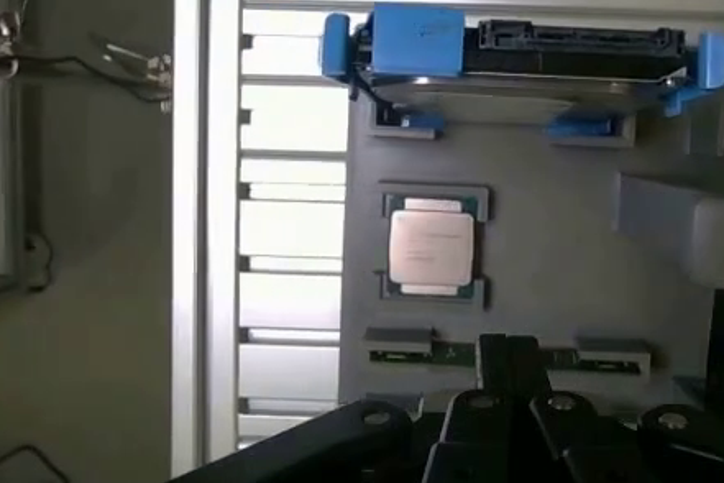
width of the small square silvery-grey cpu in scene: 4.2 centimeters.
